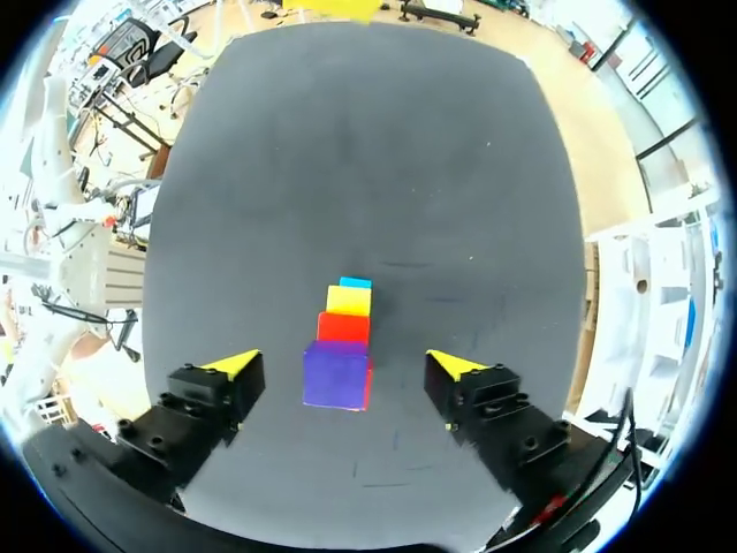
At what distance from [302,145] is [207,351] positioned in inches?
11.32

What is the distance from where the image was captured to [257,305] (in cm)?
26.0

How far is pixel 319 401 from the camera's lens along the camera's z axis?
13.2 centimetres

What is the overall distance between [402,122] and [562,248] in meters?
0.288

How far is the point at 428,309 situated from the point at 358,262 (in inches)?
3.64

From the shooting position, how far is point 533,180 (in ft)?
0.863

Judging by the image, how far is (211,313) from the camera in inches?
10.25

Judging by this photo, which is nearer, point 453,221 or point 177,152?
point 453,221

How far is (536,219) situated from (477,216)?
100mm

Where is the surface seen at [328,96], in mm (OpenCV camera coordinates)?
(-35, -244, 281)

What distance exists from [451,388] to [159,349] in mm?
374

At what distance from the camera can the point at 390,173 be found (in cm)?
26.9

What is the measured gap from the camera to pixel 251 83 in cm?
29.0

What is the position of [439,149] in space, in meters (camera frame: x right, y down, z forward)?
(0.109, -0.152, 0.270)

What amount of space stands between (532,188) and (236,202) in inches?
15.76

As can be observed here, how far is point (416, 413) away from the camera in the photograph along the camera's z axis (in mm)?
243

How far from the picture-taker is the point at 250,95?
28.8 cm

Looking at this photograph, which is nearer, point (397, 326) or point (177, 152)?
point (397, 326)

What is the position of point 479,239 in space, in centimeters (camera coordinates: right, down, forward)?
(14.9, -3.5, 25.9)

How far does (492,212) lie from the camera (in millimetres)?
261
